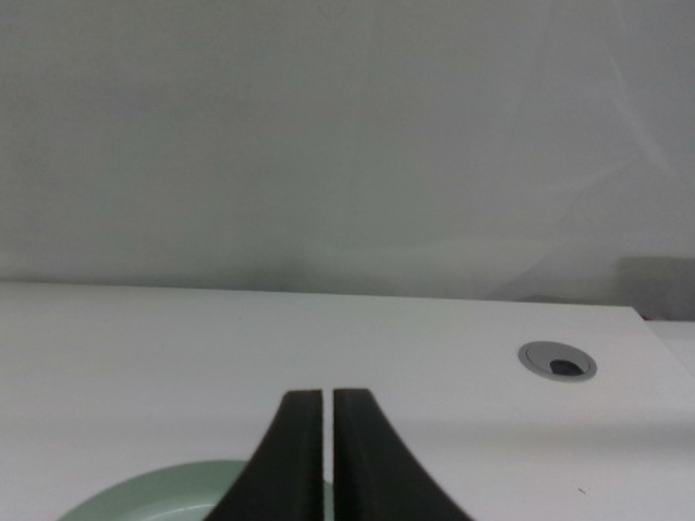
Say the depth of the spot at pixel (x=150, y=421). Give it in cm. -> 42.1 centimetres
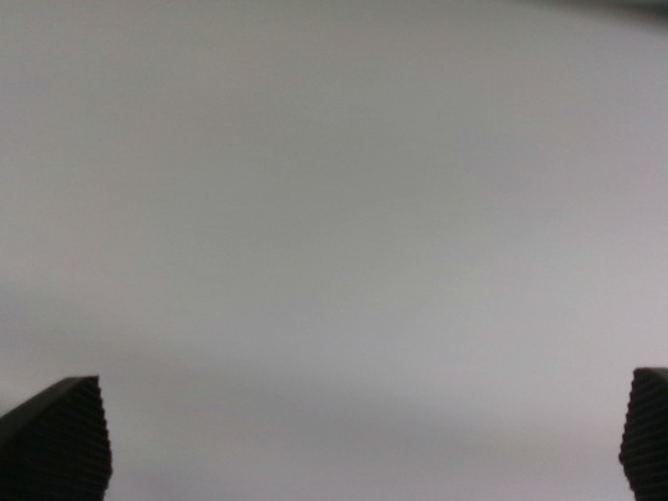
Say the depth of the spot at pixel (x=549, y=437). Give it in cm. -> 29.3 centimetres
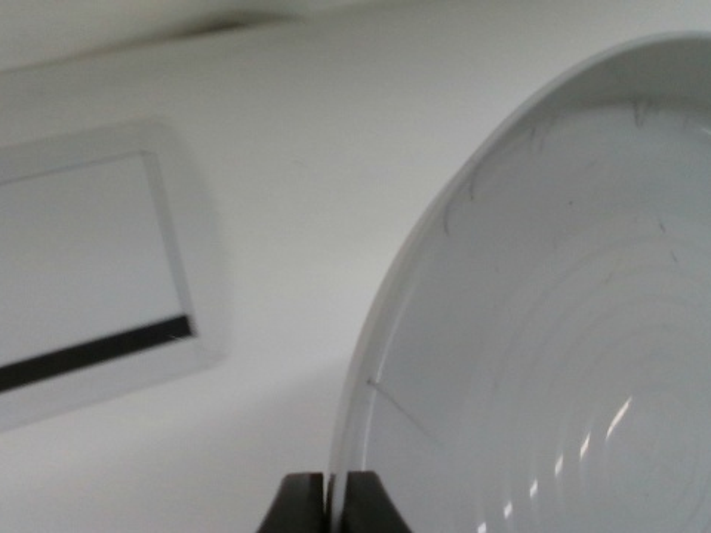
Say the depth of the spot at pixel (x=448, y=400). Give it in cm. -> 12.6 centimetres
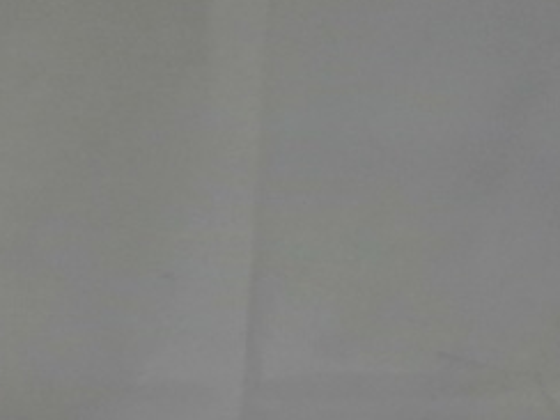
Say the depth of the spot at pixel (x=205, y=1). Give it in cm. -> 49.6 centimetres
